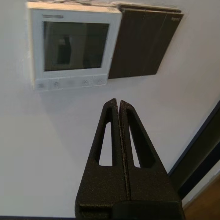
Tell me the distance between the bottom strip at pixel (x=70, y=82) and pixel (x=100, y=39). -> 0.058 metres
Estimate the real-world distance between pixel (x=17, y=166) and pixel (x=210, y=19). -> 0.353 metres
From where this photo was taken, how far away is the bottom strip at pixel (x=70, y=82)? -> 0.223 metres
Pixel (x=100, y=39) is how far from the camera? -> 0.204 metres
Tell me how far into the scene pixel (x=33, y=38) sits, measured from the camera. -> 0.175 metres
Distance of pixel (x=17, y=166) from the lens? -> 0.301 metres
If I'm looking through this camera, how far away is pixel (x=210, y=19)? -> 0.277 metres
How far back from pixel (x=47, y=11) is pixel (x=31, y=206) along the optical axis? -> 0.234 metres
